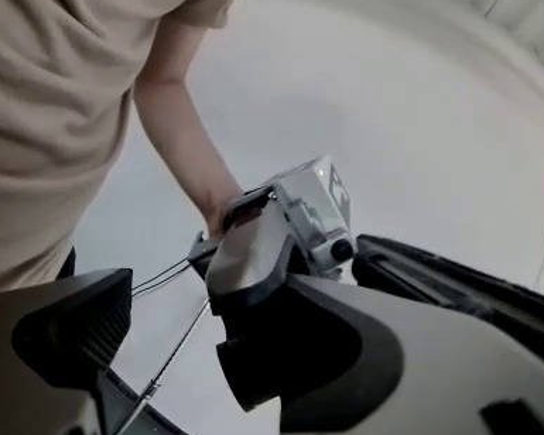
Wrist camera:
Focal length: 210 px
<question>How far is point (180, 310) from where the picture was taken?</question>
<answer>771 mm</answer>
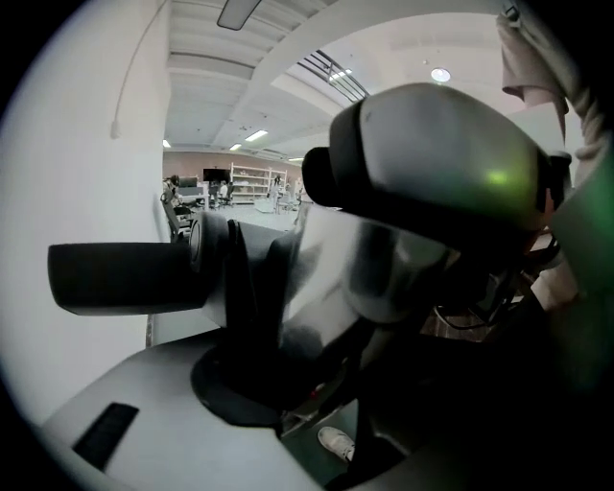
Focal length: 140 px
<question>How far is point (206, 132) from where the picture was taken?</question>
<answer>3480 mm</answer>
